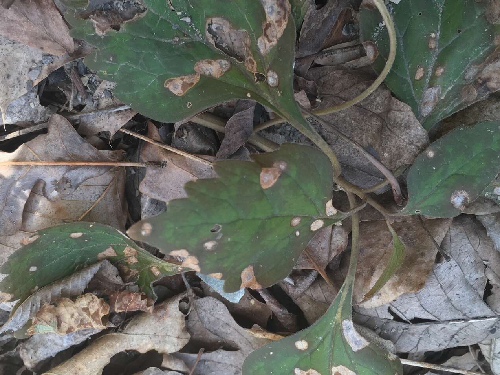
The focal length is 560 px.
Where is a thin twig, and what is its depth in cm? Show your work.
Position in the image: (168, 148)
Opposite edges: (119, 128), (213, 165)
Apparent size = √((213 − 119)² + (165 − 128)²) = 101 px
Actual size ≈ 2.9 cm
Depth = focal length × actual size ÷ apparent size = 560 × 2.9 ÷ 101 = 16.1 cm
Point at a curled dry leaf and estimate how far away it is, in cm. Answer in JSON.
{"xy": [101, 352], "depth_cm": 17.6}
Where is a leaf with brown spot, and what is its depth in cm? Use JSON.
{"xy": [177, 10], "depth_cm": 14.6}
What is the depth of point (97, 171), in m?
0.167
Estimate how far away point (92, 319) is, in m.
0.165
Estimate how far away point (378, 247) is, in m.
0.166
